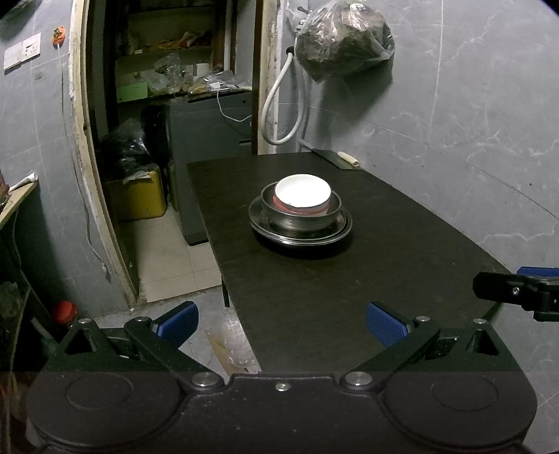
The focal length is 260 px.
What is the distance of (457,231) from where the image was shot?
1.602ft

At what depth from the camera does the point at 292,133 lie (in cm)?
97.4

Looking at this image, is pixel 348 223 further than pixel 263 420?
Yes

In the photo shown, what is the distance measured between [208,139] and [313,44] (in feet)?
2.889

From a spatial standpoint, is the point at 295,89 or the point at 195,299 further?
the point at 195,299

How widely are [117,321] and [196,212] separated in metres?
0.811

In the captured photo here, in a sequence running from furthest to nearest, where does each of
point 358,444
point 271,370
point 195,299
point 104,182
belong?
1. point 195,299
2. point 104,182
3. point 271,370
4. point 358,444

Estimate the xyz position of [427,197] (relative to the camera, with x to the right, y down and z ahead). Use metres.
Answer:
(0.356, -0.106, 0.566)

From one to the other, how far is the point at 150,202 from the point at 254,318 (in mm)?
1805

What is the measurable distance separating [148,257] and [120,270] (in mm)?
477

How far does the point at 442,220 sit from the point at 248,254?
449 mm

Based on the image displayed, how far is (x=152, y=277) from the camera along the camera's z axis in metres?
1.377

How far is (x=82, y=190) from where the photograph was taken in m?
0.777

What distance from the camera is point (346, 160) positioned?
789 millimetres

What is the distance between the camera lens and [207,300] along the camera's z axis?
4.233 feet

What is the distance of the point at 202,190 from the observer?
0.568m

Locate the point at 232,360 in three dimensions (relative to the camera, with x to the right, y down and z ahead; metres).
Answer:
(-0.146, 0.348, 0.686)

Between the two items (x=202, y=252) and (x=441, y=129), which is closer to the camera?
(x=441, y=129)

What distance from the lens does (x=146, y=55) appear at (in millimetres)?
1474

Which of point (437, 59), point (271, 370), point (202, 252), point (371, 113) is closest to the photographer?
point (271, 370)

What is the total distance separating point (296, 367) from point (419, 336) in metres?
0.193

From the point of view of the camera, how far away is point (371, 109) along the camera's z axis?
2.147 ft

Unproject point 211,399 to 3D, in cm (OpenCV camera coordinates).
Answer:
(-1.7, 3.7, 5.0)
